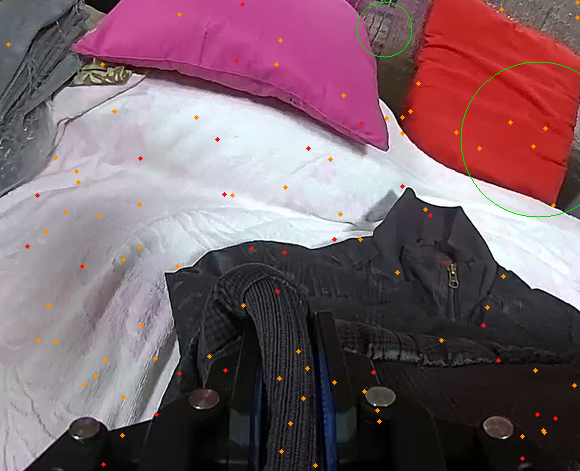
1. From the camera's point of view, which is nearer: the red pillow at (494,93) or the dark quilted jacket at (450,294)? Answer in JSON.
{"result": "dark quilted jacket"}
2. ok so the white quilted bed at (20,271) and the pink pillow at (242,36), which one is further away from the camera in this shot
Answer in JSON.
{"result": "pink pillow"}
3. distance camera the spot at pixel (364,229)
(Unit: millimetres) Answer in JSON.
{"result_mm": 477}
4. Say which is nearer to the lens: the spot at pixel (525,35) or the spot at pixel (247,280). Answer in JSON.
{"result": "spot at pixel (247,280)"}
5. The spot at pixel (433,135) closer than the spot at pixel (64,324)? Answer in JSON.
{"result": false}
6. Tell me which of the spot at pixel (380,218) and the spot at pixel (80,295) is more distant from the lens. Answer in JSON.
{"result": "spot at pixel (380,218)"}
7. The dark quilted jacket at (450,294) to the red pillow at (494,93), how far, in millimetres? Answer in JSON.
{"result_mm": 469}
